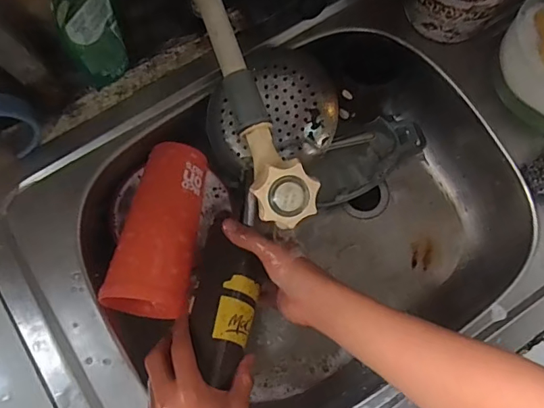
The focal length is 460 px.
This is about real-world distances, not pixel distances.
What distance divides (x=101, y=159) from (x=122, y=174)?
29 millimetres

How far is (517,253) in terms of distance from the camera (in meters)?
0.558

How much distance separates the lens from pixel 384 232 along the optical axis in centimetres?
61.2

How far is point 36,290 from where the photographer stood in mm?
491

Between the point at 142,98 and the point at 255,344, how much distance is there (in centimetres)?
32.4

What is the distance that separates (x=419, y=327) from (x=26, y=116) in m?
0.423

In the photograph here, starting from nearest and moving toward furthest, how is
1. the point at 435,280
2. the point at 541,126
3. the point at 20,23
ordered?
the point at 20,23
the point at 541,126
the point at 435,280

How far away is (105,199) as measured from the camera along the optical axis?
20.90 inches

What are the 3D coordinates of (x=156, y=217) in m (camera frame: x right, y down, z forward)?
(-0.122, 0.015, 0.493)

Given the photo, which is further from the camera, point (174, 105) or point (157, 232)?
point (174, 105)

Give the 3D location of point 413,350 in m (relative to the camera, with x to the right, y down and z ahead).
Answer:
(0.112, 0.116, 0.365)

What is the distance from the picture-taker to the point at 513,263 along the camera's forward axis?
561mm

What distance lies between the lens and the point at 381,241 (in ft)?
1.998

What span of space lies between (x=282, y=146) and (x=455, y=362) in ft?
1.175

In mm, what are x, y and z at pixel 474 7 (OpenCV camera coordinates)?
(216, -210, 490)

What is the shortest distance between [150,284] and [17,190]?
0.194m

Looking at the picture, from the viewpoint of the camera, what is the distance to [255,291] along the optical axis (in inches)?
18.54

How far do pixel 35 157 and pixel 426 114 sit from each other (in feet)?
1.609

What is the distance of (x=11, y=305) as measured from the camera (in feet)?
1.591

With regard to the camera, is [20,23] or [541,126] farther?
[541,126]

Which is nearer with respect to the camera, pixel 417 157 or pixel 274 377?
pixel 274 377

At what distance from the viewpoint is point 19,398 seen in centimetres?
46.2

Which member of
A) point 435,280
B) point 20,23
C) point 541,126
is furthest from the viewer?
point 435,280
